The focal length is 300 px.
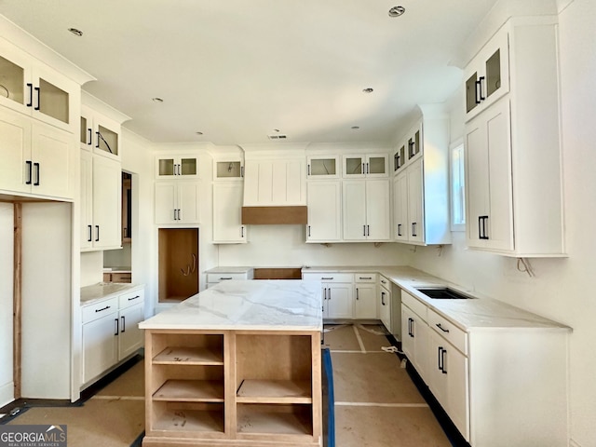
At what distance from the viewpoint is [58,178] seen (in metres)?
2.44

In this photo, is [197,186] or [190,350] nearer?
[190,350]

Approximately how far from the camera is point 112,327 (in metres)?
3.06

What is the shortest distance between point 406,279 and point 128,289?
3.23 meters

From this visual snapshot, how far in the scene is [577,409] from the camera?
1705 mm

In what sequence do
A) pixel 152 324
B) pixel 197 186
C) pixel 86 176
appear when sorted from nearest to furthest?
pixel 152 324 < pixel 86 176 < pixel 197 186

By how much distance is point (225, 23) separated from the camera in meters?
1.98

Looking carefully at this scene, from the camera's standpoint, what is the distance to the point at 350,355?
11.7 ft

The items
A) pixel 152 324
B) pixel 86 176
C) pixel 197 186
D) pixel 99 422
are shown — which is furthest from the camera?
pixel 197 186

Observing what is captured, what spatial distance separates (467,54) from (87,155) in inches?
141

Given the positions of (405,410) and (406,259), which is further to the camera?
(406,259)

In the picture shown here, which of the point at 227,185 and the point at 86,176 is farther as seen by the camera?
the point at 227,185

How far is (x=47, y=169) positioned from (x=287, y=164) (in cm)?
317

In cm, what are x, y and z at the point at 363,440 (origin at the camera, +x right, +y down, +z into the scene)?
(46, 153, 212)

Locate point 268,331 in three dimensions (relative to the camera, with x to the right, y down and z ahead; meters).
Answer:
(-0.19, 0.68, 1.91)

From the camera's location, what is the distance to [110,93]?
2.96 metres

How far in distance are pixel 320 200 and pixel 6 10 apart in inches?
153

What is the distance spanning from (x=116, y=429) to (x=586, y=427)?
3.01 metres

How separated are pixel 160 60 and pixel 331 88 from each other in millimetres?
1508

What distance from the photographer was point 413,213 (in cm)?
376

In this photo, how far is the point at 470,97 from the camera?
2291 millimetres

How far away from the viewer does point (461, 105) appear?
9.93 ft

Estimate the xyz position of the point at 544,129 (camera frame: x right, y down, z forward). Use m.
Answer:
(1.48, -0.56, 1.80)
